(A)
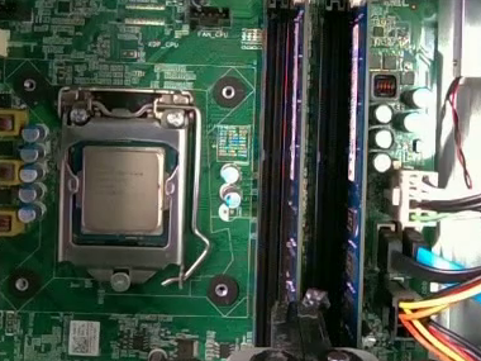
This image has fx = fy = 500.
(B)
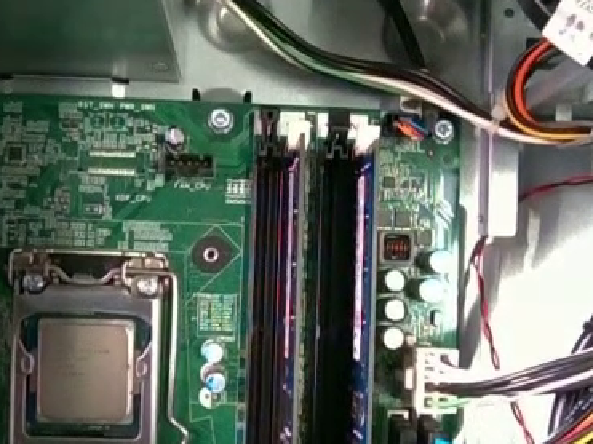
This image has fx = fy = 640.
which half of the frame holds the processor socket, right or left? left
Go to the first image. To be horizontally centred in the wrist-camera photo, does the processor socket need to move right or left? right
